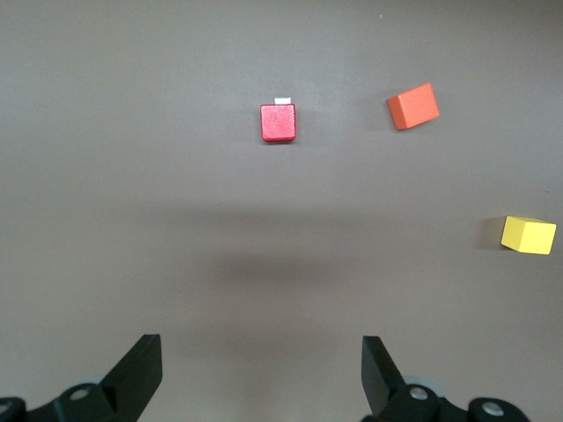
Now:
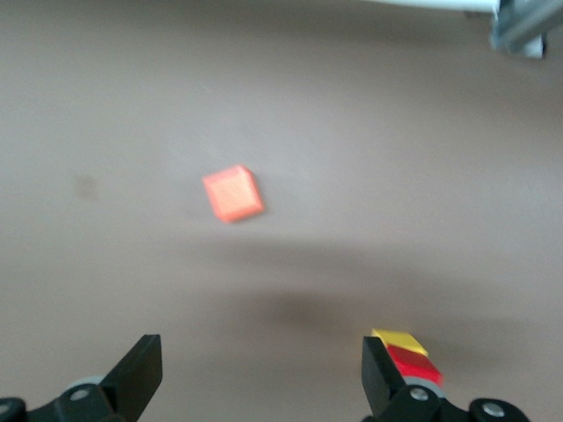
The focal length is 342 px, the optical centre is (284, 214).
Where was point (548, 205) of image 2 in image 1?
out of view
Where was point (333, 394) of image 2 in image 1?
[472, 266]
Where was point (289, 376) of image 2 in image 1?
[440, 254]
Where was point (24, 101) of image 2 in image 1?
[232, 32]
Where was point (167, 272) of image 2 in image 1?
[349, 174]
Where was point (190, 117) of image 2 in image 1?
[371, 42]
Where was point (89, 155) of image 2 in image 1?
[286, 77]
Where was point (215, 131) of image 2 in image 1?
[390, 54]
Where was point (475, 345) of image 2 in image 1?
out of view
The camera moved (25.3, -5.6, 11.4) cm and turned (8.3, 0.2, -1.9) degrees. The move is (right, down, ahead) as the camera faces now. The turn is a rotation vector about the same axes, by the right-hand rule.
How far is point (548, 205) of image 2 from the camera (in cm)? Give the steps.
Match in image 1: out of view, so can't triangulate
Depth by eye: about 44.3 cm
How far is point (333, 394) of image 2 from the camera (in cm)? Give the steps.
Match in image 1: (472, 266)
Lens distortion: small
Corrected for the turn = (472, 266) rotated by (-8.3, -0.2, 1.9) degrees = (474, 325)
Disparity in x = 474 - 333 = 141 px
Pixels from centre = 474 - 284 = 190 px
Depth = (focal length * move right - pixels from centre * move ahead) / disparity = (342 * 25.3 - 190 * 11.4) / 141 = (8652.6 - 2166) / 141 = 6486.6 / 141 = 46.0 cm
